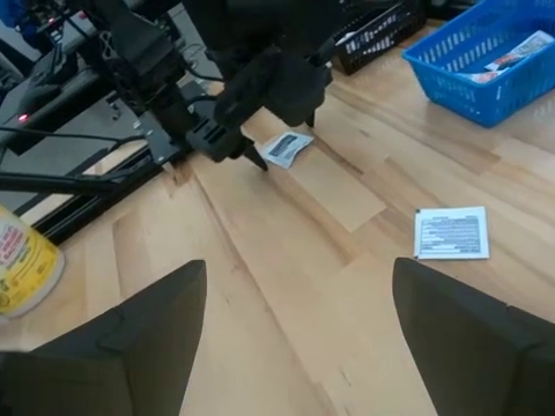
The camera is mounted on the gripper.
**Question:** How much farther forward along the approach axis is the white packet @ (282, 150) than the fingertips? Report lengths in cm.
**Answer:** 35.3 cm

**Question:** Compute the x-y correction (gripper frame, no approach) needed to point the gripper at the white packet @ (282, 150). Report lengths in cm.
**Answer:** 0.7 cm right, 3.6 cm down

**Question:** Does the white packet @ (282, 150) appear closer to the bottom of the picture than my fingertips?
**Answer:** nope

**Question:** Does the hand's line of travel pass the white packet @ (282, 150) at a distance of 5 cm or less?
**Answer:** yep

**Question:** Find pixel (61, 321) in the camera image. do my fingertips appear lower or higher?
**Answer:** higher

